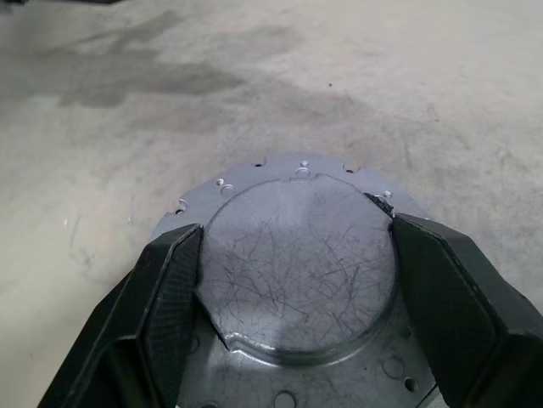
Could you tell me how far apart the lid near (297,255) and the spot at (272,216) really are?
~15 millimetres
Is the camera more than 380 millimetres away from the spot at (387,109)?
no
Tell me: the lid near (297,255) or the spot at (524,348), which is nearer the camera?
The spot at (524,348) is closer.
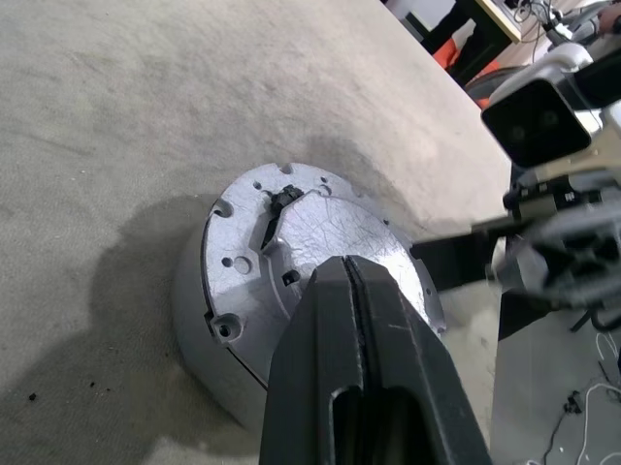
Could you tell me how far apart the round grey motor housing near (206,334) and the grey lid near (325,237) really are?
~47 millimetres
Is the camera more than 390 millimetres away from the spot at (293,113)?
no
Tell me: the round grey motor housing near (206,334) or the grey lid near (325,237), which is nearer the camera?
The round grey motor housing is closer.
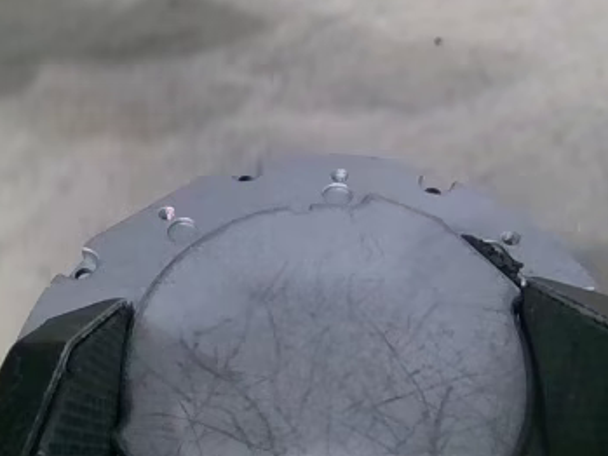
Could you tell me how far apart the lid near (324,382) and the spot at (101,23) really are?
~165 millimetres
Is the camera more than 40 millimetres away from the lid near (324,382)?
yes
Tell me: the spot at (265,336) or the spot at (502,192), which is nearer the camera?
The spot at (265,336) is closer.
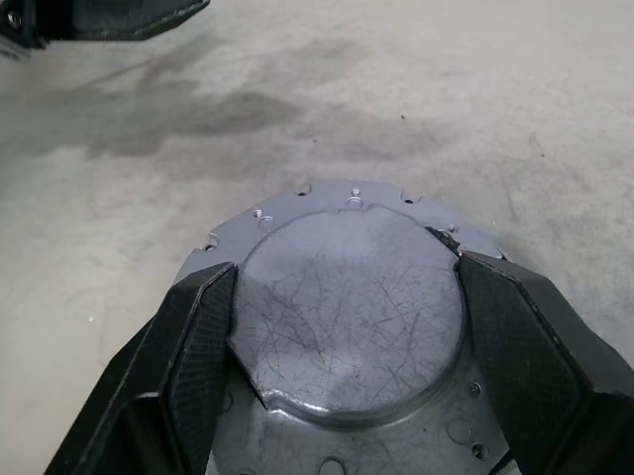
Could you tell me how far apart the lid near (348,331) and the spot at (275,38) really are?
~216 millimetres
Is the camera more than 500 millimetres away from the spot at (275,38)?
no
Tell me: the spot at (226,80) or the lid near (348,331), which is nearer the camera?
The lid near (348,331) is closer.
